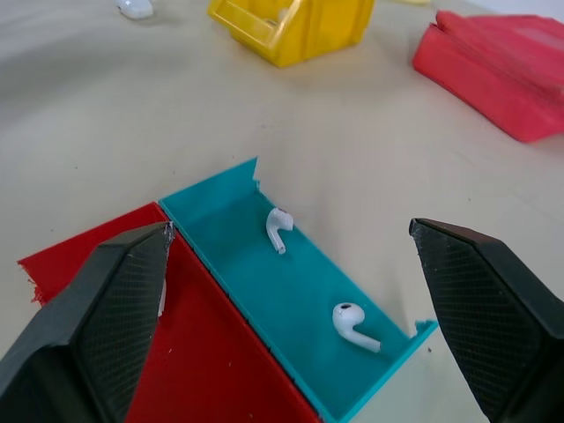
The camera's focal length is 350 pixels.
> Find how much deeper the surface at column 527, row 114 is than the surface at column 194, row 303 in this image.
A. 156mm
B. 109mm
A.
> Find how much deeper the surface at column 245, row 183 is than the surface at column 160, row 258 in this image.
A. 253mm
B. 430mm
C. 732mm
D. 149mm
D.
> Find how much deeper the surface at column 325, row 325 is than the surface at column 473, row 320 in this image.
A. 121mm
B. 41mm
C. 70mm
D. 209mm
A.
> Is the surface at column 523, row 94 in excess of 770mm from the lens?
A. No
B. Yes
A.
